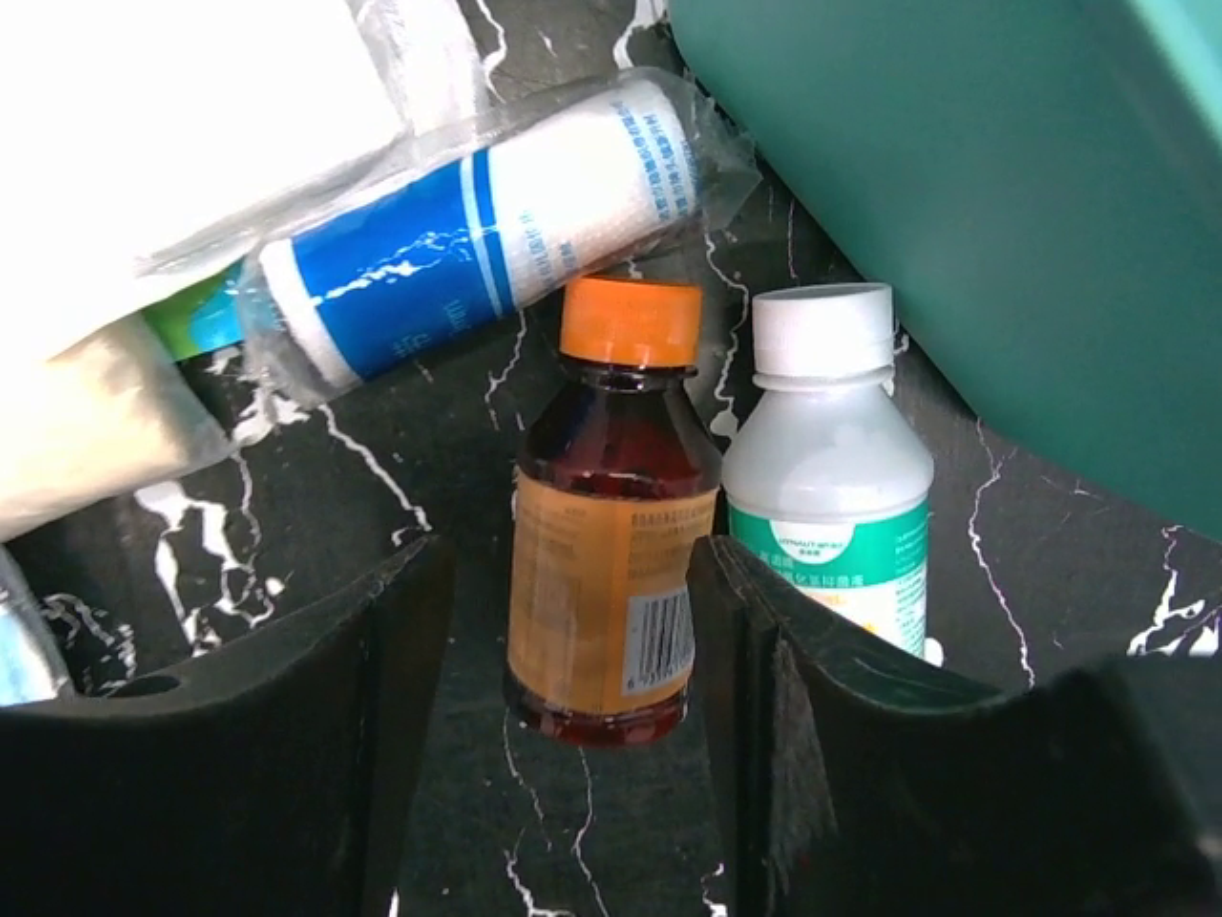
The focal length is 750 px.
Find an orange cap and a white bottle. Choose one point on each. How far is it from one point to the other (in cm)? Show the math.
Orange cap: pixel (631, 323), depth: about 14.7 cm
White bottle: pixel (829, 472), depth: about 15.0 cm
Gap in the image plane: about 4.9 cm
Depth gap = 15.0 - 14.7 = 0.3 cm
Distance = sqrt(gap in the image plane^2 + depth gap^2) = sqrt(4.9^2 + 0.3^2) = 4.9 cm
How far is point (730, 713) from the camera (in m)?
0.11
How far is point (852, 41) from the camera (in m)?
0.09
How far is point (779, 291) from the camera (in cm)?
16.6
